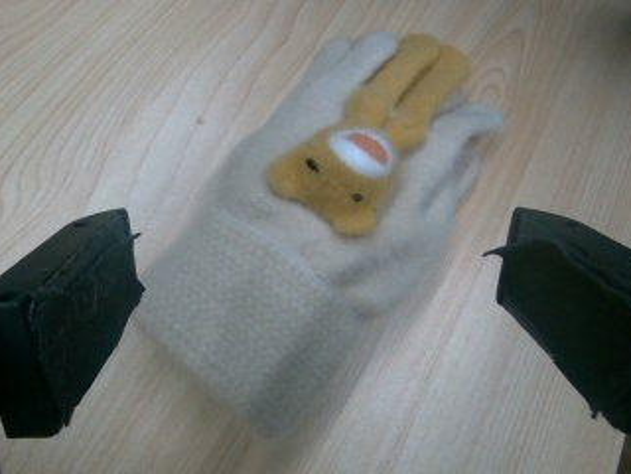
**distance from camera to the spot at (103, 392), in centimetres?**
Depth: 15.8 centimetres.

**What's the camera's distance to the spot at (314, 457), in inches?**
The camera is 6.5 inches from the spot at (314, 457).

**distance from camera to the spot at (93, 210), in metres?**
That's 0.182 metres.

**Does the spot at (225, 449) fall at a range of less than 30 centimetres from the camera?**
yes

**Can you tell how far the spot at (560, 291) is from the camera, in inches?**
Somewhere near 3.2 inches.

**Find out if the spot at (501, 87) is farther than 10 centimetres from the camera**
yes

